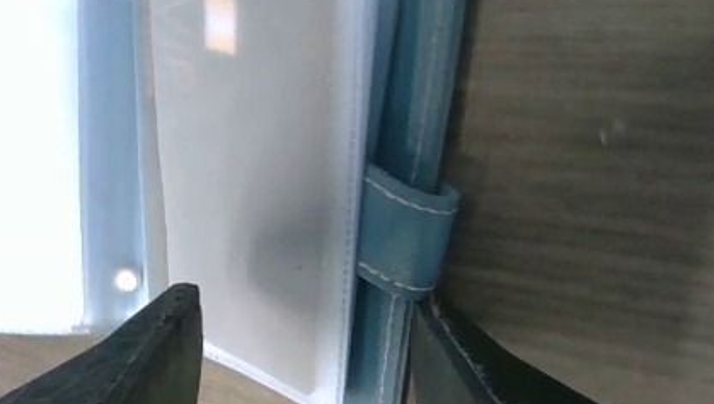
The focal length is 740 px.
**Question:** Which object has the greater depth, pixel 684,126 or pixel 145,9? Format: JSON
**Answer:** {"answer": "pixel 145,9"}

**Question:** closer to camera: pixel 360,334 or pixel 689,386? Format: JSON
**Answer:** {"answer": "pixel 689,386"}

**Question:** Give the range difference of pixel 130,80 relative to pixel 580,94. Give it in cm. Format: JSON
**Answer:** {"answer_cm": 3.3}

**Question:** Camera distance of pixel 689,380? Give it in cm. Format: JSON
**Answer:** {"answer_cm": 13.0}

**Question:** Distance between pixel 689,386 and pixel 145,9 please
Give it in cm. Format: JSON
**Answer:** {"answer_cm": 12.6}

